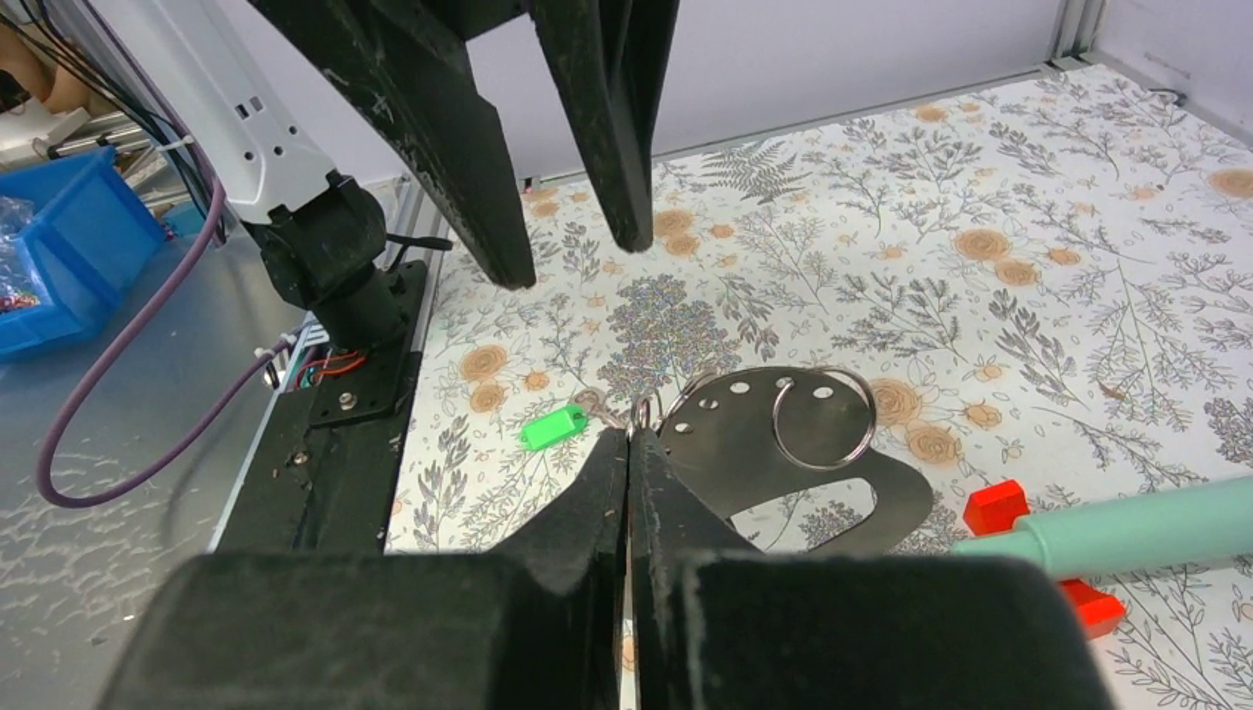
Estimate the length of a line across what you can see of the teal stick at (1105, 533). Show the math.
Actual size ≈ 3.1 cm
Edge pixels: (1100, 504), (1112, 572)
Size in the image = √((1112 - 1100)² + (572 - 504)²) = 69 px
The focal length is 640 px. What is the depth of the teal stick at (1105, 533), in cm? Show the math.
Depth = focal length · actual size / size in the image = 640 · 3.1 / 69 = 28.8 cm
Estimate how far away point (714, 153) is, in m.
0.681
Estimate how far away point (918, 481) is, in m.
0.368
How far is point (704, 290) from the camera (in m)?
0.525
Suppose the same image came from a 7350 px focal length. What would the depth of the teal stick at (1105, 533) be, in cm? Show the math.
Depth = focal length · actual size / size in the image = 7350 · 3.1 / 69 = 330.2 cm
